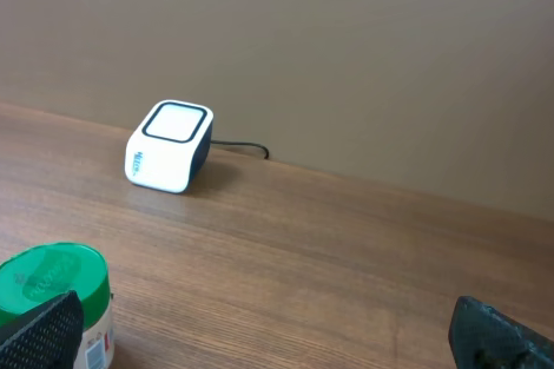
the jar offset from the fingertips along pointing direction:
0.12 meters
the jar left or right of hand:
left
